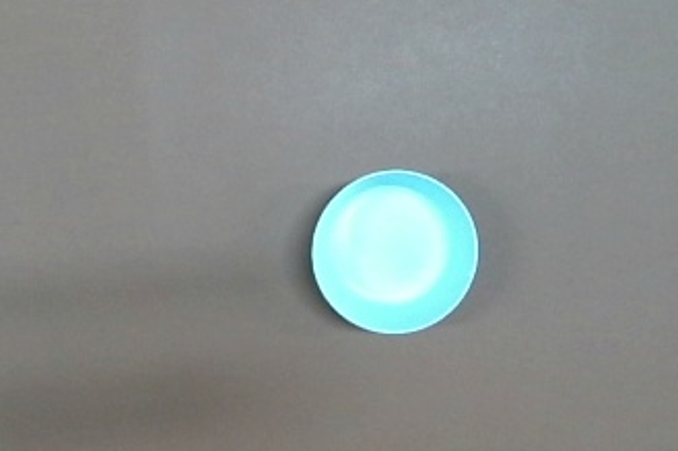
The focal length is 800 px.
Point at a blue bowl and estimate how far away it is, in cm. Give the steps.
Location: (394, 250)
Opposite edges: (335, 310), (452, 194)
Span in the image = √((452 - 335)² + (310 - 194)²) = 165 px
Physical span ≈ 12.2 cm
Depth = focal length · physical span / span in the image = 800 · 12.2 / 165 = 59.2 cm
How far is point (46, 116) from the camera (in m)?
0.610
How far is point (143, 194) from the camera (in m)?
0.616
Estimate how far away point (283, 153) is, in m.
0.607
